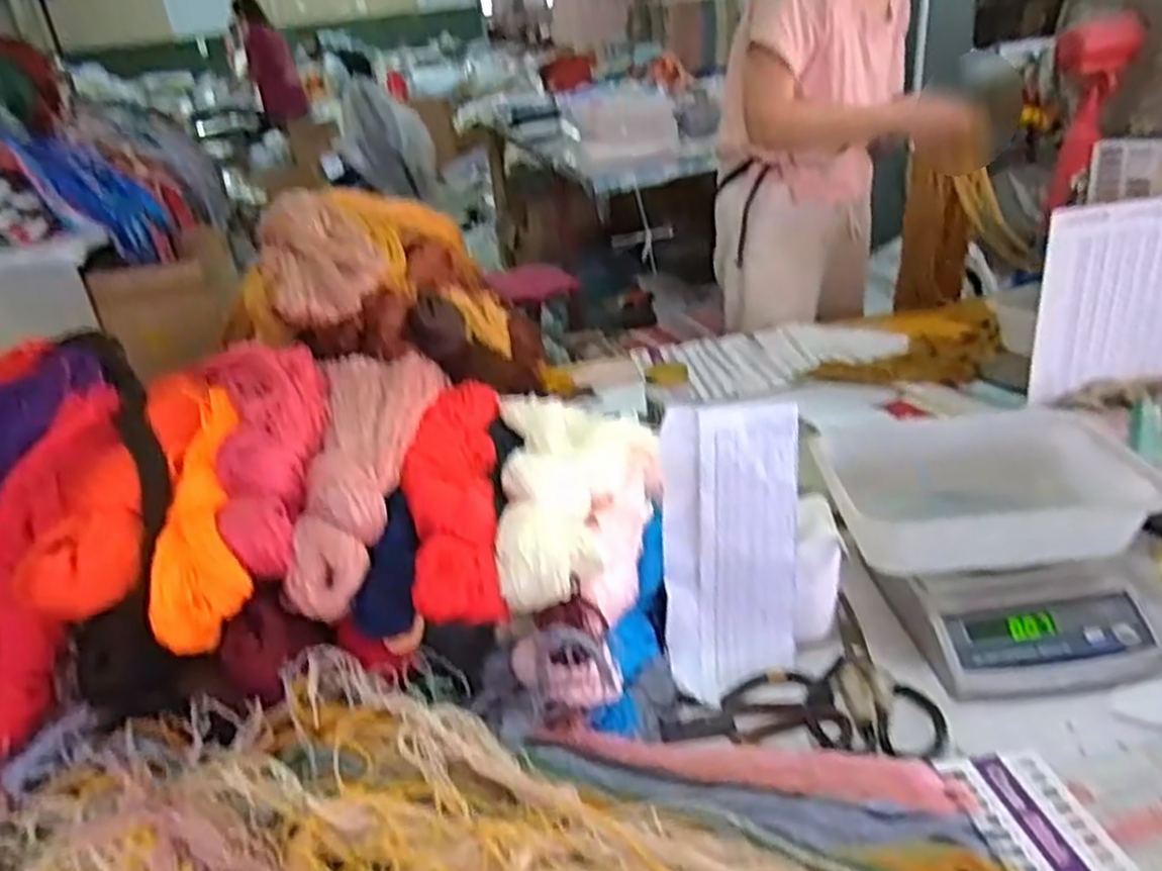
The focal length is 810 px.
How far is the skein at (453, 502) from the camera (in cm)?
74.9
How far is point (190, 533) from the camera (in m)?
0.630
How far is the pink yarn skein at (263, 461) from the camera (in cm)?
69.5
